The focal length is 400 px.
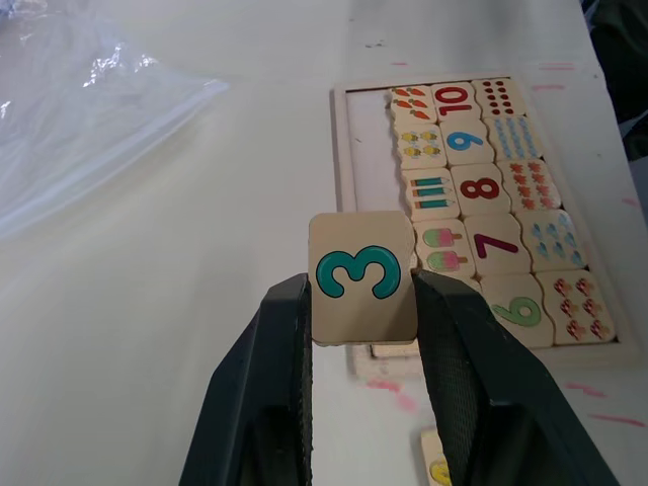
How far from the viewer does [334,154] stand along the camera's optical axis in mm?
254

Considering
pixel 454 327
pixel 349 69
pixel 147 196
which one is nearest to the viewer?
pixel 454 327

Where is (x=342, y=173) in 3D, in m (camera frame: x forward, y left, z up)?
(0.244, -0.010, 0.042)

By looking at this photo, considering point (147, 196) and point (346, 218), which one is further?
point (147, 196)

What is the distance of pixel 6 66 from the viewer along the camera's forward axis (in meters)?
0.313

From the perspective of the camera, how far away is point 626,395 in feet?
0.569

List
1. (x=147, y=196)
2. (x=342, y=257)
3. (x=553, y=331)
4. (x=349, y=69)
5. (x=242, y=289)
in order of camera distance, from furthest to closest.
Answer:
(x=349, y=69) → (x=147, y=196) → (x=242, y=289) → (x=553, y=331) → (x=342, y=257)

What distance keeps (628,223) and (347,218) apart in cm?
19.4

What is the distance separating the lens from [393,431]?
174 mm

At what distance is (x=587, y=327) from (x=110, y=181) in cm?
28.2

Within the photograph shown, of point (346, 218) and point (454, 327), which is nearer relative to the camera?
point (454, 327)

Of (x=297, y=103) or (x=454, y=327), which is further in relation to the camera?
(x=297, y=103)

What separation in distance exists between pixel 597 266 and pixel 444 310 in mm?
169

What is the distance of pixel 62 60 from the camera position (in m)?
0.315

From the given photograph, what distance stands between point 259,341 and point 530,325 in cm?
16.0

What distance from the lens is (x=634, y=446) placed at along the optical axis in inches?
6.47

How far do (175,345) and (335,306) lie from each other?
137 millimetres

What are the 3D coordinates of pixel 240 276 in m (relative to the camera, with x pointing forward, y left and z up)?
(0.217, 0.047, -0.019)

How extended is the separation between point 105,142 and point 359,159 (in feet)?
0.570

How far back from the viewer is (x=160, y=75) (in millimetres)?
304

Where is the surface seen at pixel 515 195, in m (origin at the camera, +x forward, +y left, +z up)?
(0.221, -0.106, 0.026)

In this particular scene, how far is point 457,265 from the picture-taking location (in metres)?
0.204

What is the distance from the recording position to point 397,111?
0.855 ft
